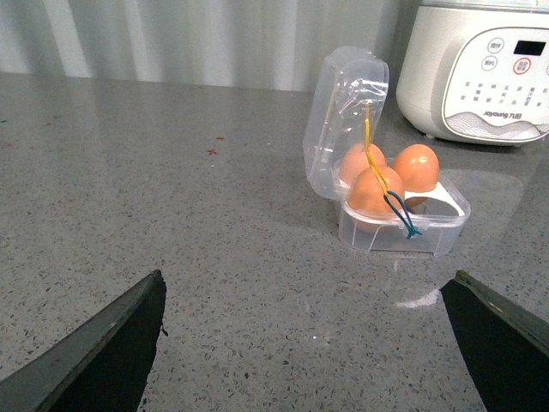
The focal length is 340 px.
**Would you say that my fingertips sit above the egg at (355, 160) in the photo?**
No.

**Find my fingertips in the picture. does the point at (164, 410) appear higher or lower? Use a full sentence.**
In the picture, the point at (164, 410) appears lower than the fingertips.

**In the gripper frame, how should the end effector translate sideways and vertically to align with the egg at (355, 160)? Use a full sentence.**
The gripper should go 5.5 cm to the right and 3.0 cm down.

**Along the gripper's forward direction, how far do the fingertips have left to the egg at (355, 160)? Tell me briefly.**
Looks like 17.4 cm.

